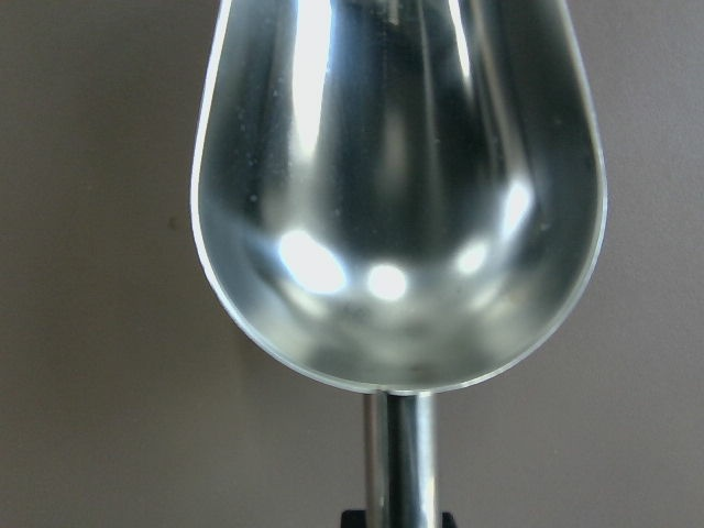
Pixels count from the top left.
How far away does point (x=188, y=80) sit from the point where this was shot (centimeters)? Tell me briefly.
The distance between the lens and point (x=188, y=80) is 18 cm.

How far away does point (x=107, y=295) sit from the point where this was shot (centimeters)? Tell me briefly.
The distance between the lens and point (x=107, y=295) is 19 cm.

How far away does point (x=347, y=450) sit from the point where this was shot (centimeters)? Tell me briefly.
The distance between the lens and point (x=347, y=450) is 19 cm.

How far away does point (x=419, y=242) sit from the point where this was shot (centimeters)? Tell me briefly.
The distance between the lens and point (x=419, y=242) is 15 cm.

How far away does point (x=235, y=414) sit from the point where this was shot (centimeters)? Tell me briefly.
The distance between the lens and point (x=235, y=414) is 19 cm.

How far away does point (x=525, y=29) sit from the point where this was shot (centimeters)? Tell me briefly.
The distance between the lens and point (x=525, y=29) is 16 cm.

